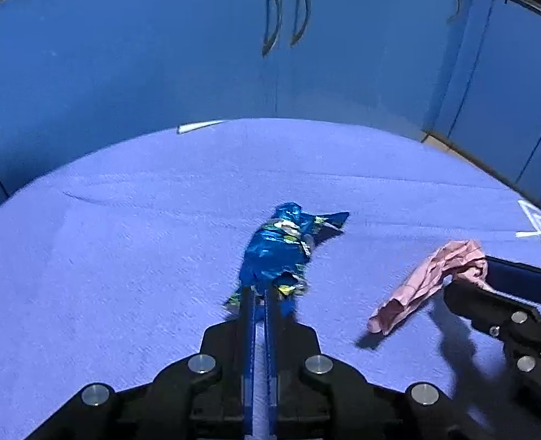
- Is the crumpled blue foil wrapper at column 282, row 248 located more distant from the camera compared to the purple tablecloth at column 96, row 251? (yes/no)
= No.
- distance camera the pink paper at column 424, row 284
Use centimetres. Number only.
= 14.3
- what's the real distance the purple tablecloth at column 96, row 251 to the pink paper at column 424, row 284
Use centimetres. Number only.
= 18.2
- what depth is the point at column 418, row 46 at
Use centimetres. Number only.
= 73.1
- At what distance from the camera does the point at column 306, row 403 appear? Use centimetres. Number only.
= 7.1
